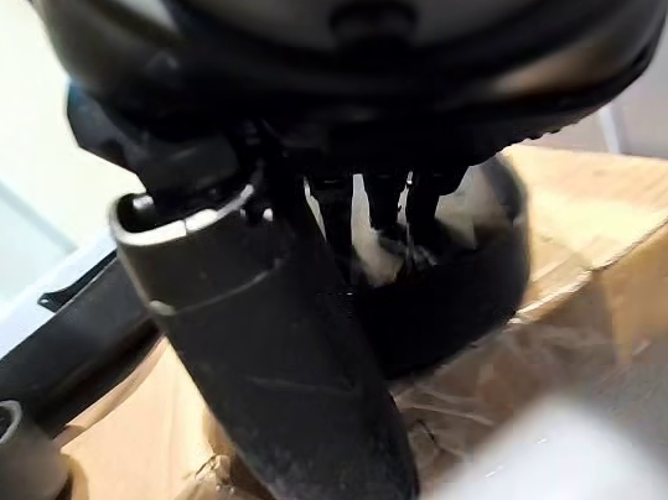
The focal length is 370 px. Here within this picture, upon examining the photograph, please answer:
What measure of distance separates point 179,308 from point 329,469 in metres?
0.044

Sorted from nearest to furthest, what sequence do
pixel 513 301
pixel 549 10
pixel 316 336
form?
pixel 549 10
pixel 316 336
pixel 513 301

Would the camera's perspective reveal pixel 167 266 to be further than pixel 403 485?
No

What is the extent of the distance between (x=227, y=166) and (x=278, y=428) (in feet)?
0.155

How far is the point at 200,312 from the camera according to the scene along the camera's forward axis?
6.1 centimetres

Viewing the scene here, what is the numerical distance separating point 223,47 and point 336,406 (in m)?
0.059

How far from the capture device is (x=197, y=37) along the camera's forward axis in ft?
0.160

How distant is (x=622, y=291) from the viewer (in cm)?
11.0

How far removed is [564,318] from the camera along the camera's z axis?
0.110 meters

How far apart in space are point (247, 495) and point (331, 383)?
2.91 inches

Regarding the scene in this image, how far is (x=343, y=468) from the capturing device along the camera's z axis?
73 millimetres

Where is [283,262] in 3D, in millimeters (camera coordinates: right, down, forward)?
(-8, 2, 61)

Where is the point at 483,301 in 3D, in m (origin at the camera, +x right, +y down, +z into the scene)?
(0.040, 0.014, 0.097)

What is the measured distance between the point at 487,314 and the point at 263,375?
0.219ft

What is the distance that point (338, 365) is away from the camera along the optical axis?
0.068 meters

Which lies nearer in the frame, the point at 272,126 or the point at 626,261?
the point at 272,126

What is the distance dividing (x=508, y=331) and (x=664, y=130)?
95 mm

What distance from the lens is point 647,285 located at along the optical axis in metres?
0.111

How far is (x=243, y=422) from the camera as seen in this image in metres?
0.068

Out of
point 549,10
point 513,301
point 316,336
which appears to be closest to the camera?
point 549,10

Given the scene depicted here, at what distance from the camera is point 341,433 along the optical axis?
7.0 centimetres

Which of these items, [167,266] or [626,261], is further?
[626,261]

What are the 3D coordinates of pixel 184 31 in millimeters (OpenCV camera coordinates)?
(-18, -26, 49)
